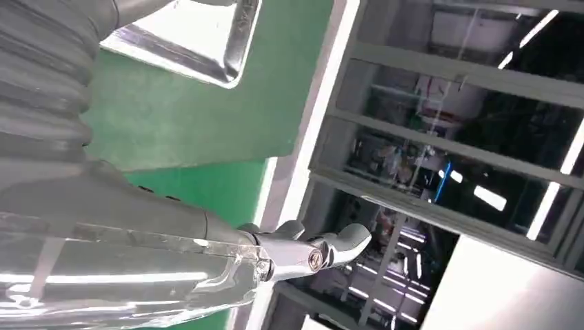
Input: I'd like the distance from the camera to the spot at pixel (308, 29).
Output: 0.58 m.
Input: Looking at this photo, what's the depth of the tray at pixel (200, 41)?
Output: 0.26 m.
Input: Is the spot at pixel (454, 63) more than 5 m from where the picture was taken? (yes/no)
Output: No.
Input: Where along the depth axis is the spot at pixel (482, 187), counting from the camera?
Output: 2.68 m.
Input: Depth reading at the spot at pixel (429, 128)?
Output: 2.83 m.
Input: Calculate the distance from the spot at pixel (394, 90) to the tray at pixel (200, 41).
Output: 2.96 m.
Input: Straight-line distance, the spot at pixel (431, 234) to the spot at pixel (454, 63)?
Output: 1.59 m.
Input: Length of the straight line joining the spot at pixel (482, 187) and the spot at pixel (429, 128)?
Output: 0.70 m.
